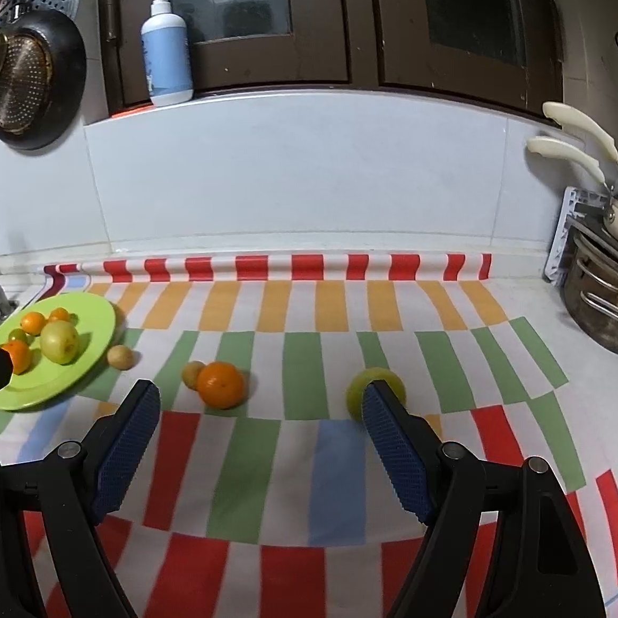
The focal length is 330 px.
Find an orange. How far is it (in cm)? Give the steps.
Position in the image: (222, 389)
Edge pixels: (197, 390), (243, 379)
Apparent size = √((243 − 197)² + (390 − 379)²) = 47 px
Physical size ≈ 4.0 cm
Distance = focal length × physical size ÷ apparent size = 330 × 4.0 ÷ 47 = 28.1 cm
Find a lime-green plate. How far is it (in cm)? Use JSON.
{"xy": [45, 379], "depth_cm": 30.2}
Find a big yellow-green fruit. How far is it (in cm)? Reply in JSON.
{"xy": [355, 391], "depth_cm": 23.7}
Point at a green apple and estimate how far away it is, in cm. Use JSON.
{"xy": [60, 339], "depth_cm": 30.6}
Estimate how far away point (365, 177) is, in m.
0.387
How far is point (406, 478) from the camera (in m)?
0.071
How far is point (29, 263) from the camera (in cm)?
50.1
